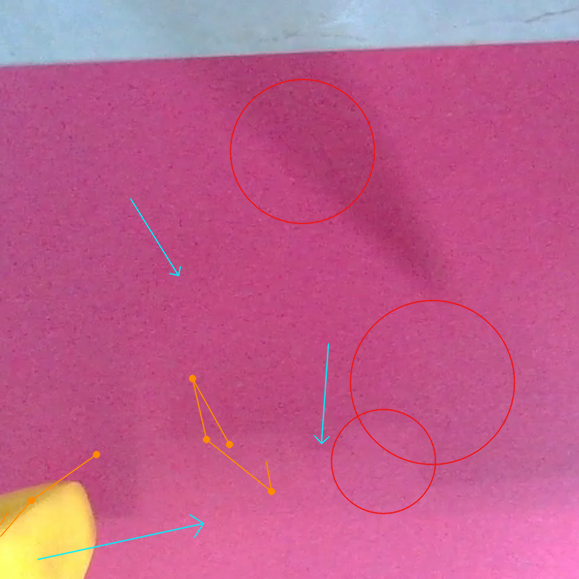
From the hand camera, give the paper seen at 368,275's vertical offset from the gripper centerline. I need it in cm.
up: 3.5 centimetres
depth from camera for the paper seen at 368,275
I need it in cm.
9.4 centimetres
